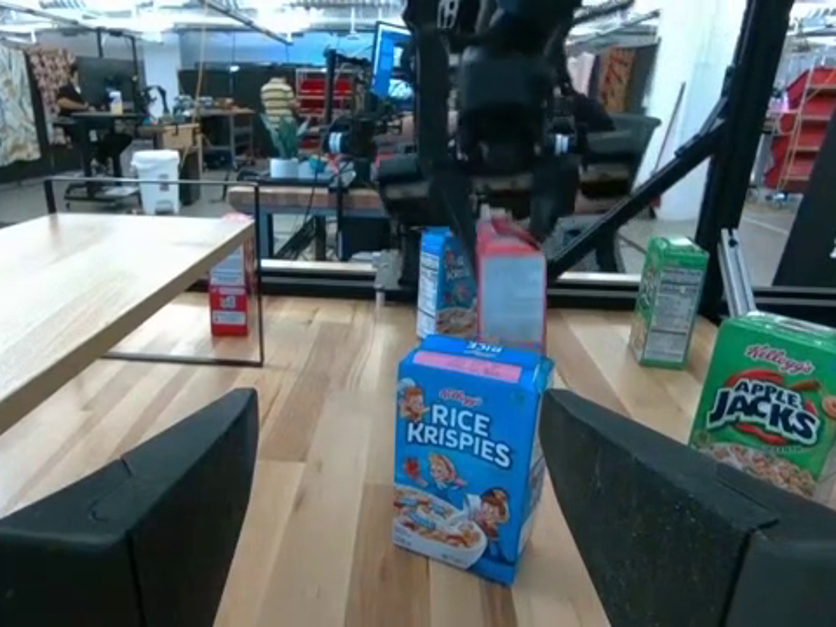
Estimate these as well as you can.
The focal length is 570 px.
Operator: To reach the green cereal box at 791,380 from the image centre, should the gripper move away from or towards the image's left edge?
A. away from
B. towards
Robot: A
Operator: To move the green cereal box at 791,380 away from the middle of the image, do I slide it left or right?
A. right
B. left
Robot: A
